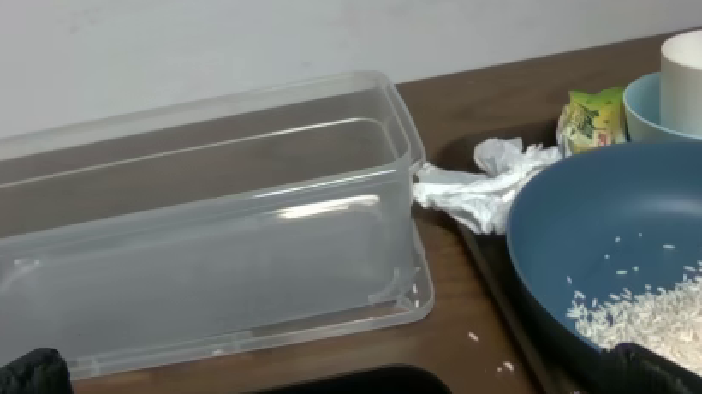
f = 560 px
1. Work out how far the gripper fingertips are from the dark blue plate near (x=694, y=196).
0.336 metres
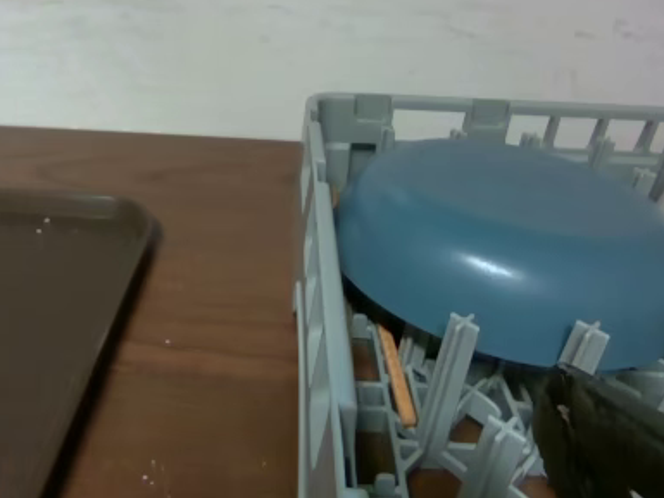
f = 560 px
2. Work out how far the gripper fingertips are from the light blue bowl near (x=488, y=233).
0.207 metres
